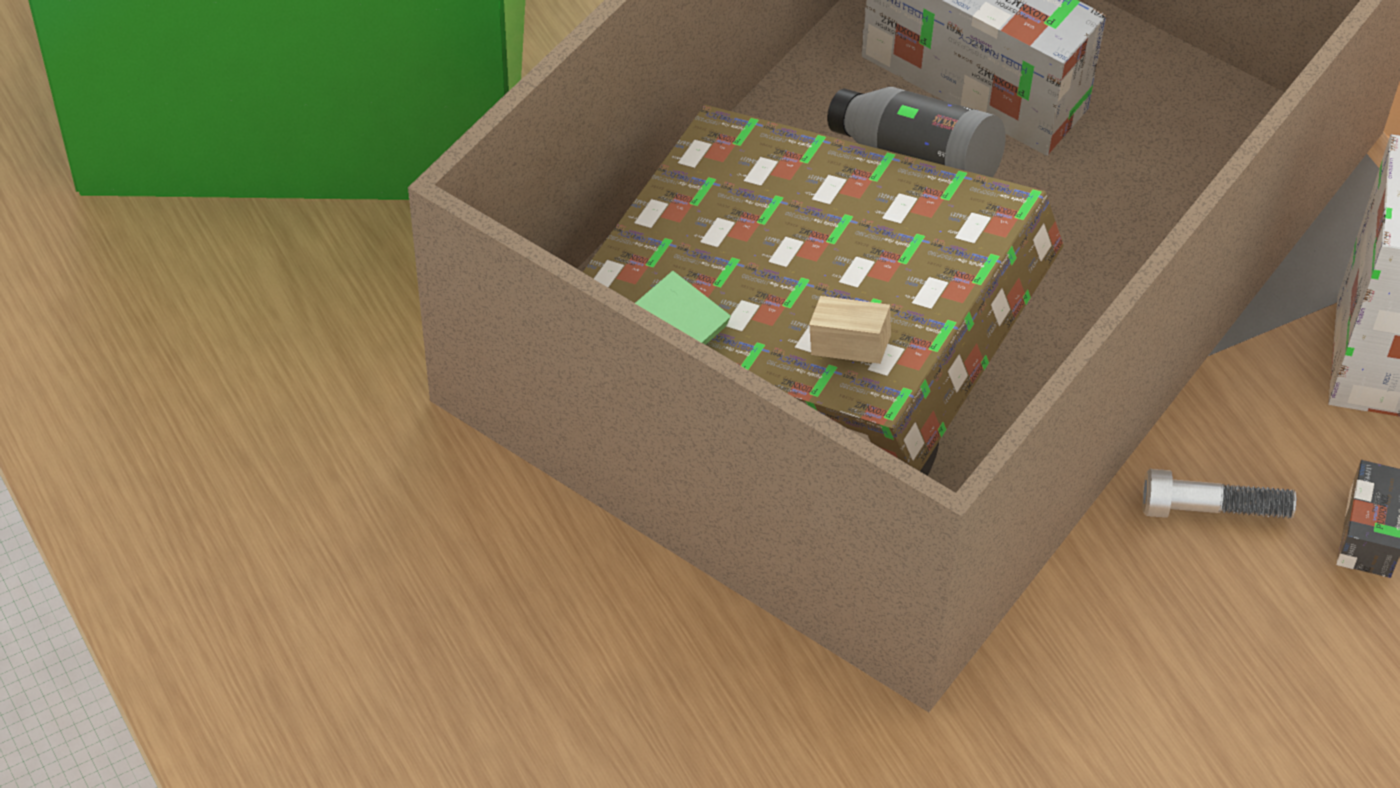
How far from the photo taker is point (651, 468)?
175.3cm

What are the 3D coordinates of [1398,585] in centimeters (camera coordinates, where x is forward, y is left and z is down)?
(180.7, -45.0, 12.3)

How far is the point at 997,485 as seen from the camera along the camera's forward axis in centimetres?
160.1

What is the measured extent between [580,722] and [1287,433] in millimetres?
518

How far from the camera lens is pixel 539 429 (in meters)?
1.811

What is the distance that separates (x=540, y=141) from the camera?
1797 millimetres

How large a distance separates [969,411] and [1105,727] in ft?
0.817

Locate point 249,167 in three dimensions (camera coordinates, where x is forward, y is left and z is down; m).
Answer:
(1.955, 0.314, -0.158)

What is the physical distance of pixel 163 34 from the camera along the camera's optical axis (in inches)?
72.73

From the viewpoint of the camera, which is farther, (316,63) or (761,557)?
(316,63)

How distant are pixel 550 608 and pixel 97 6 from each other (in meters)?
0.491

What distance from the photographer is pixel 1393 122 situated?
8.651 feet

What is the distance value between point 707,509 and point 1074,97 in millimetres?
461

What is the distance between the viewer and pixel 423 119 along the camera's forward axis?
6.281 ft

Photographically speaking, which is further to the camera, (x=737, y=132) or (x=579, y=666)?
(x=737, y=132)

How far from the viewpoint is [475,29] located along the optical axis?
1.843m

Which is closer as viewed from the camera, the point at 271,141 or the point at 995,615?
the point at 995,615
